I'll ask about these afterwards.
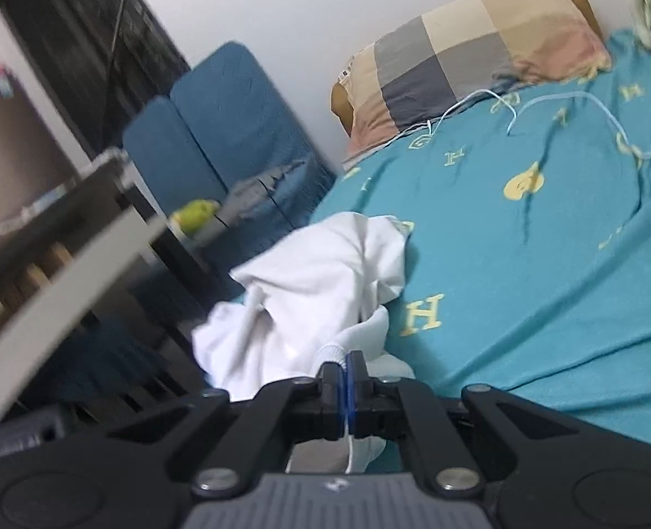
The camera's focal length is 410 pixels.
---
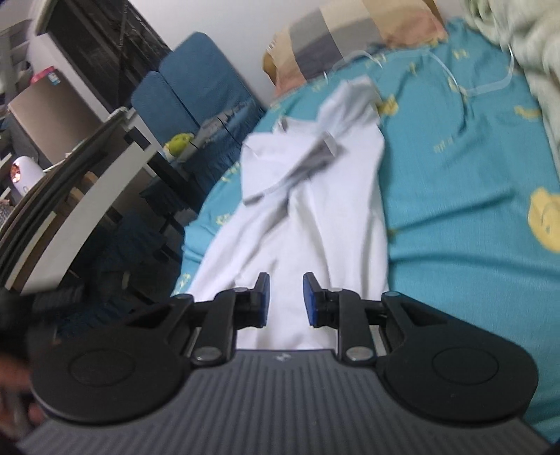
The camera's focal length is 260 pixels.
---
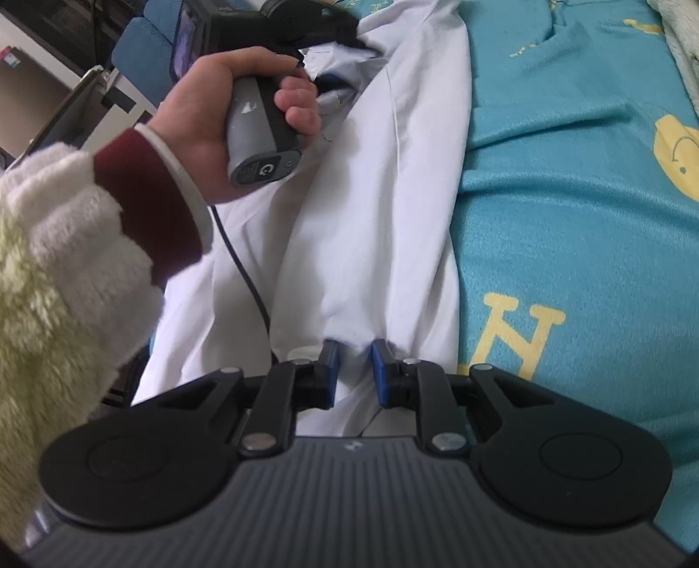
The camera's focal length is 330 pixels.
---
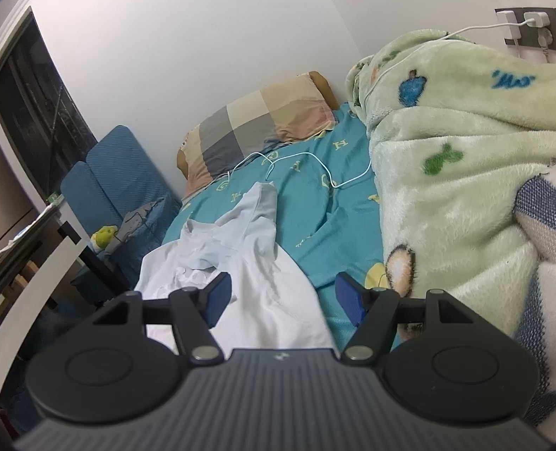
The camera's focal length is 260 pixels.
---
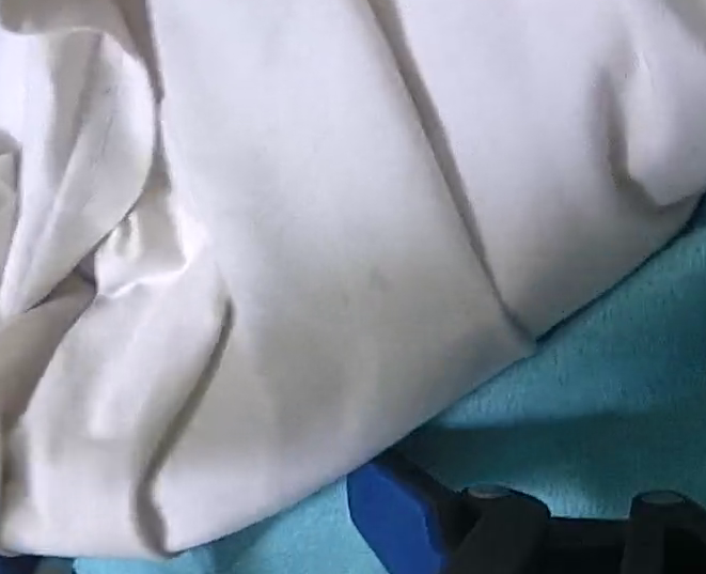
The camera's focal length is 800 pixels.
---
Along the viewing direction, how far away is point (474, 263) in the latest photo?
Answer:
The camera depth at point (474, 263) in the latest photo is 4.9 inches.
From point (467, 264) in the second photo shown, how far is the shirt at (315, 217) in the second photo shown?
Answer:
Measured in 3D, the distance from point (467, 264) in the second photo shown to the shirt at (315, 217) in the second photo shown is 6.4 inches.
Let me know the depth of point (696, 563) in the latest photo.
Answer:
The distance between the lens and point (696, 563) in the latest photo is 3.2 inches.
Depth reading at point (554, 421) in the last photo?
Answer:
The distance between the lens and point (554, 421) in the last photo is 5.4 inches.
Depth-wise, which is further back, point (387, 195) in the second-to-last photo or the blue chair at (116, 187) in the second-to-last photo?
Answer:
Given point (387, 195) in the second-to-last photo and the blue chair at (116, 187) in the second-to-last photo, the farther one from the lens is the blue chair at (116, 187) in the second-to-last photo.
